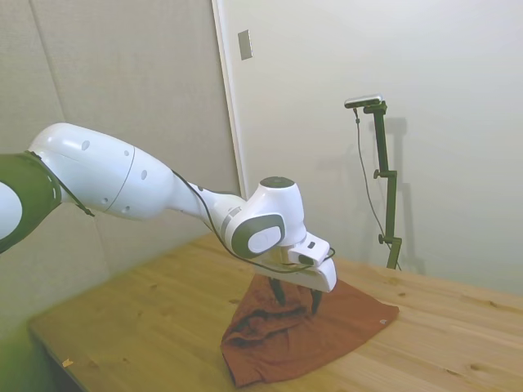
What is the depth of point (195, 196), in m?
0.640
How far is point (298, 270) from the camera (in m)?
0.710
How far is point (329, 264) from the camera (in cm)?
67.6
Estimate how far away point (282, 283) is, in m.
0.793
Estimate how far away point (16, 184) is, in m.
0.341
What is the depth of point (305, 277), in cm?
70.5
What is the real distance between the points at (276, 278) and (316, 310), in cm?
11.9
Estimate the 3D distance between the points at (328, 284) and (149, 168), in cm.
42.7
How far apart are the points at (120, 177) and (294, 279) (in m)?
0.443
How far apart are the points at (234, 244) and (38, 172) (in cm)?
32.5
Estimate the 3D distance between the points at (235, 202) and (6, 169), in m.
0.387
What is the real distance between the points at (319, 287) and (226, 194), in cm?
28.1
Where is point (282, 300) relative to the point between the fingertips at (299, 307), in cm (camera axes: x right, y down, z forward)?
-4.1, -1.5, 0.8
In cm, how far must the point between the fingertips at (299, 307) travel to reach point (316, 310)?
5.1
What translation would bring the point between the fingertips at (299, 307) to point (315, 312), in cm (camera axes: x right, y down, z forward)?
3.3, -0.2, -4.0
